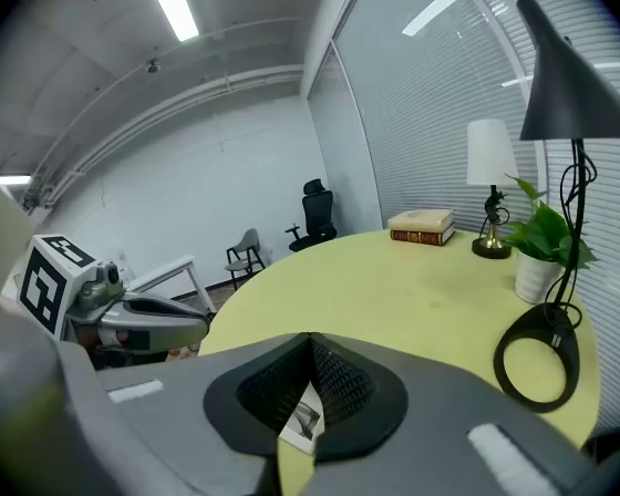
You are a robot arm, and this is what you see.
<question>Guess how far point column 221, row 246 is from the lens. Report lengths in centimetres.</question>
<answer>239.5</answer>
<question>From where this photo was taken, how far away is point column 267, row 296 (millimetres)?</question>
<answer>502</answer>
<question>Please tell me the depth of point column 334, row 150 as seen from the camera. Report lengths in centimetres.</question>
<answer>173.2</answer>
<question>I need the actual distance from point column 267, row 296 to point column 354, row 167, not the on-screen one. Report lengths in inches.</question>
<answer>56.9</answer>
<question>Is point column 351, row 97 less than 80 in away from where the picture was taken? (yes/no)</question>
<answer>Yes</answer>
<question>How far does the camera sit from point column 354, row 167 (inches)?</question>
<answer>57.9</answer>
